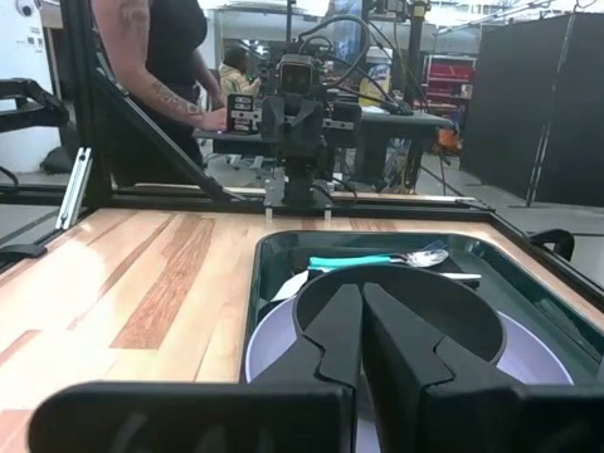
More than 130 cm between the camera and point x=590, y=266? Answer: yes
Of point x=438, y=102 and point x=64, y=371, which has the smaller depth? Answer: point x=64, y=371
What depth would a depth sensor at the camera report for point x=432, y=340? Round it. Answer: 7 cm
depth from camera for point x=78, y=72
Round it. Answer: 68 cm
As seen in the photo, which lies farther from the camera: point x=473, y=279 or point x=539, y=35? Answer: point x=539, y=35
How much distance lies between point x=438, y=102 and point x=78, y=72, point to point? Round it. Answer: 467 cm
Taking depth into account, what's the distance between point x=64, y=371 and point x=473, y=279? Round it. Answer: 43 cm
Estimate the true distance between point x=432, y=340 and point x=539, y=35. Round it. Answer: 441 cm
